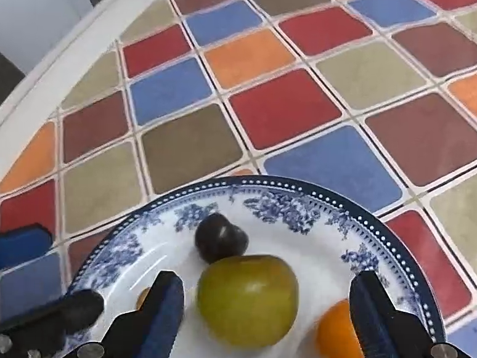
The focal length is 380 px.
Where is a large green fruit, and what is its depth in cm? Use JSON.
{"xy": [248, 296], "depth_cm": 15.4}
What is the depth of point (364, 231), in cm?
19.7
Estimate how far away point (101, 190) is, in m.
0.267
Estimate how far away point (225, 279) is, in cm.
15.8
